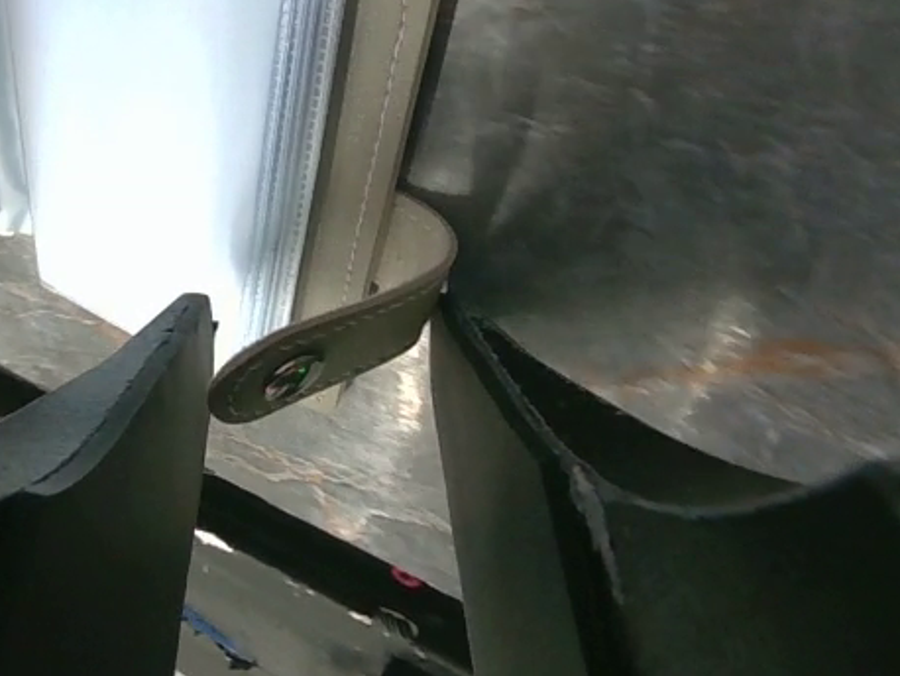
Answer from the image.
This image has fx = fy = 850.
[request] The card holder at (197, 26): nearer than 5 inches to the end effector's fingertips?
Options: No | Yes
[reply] Yes
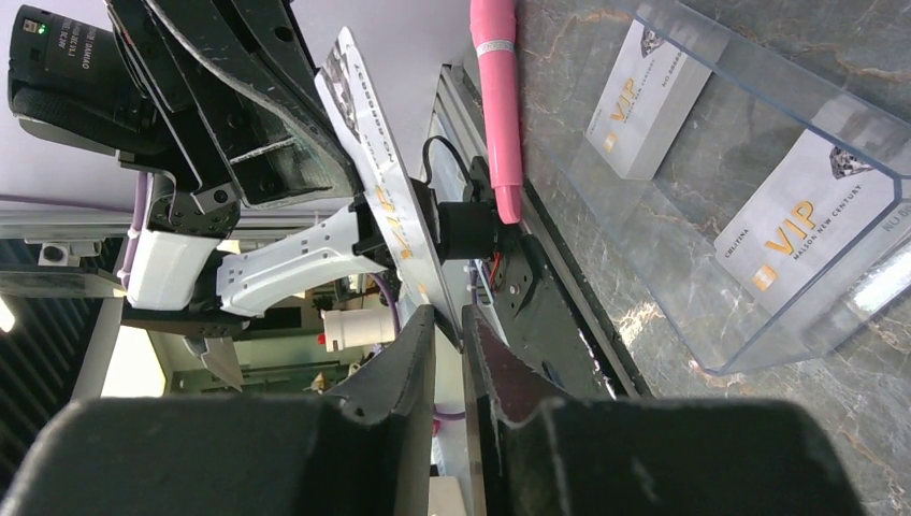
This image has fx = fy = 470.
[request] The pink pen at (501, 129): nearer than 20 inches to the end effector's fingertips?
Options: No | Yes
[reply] Yes
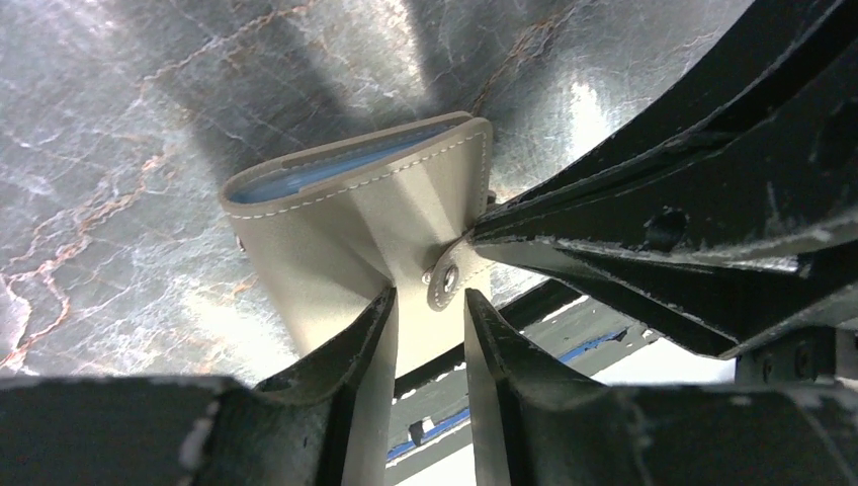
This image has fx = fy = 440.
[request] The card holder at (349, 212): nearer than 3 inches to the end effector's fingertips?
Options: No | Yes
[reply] Yes
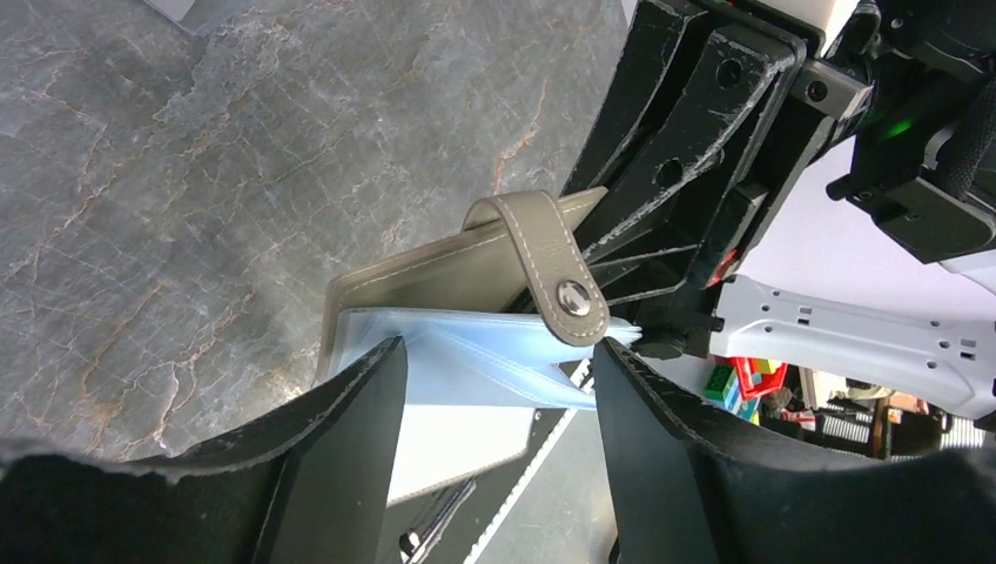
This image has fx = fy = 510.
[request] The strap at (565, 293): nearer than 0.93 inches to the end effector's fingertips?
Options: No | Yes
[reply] No
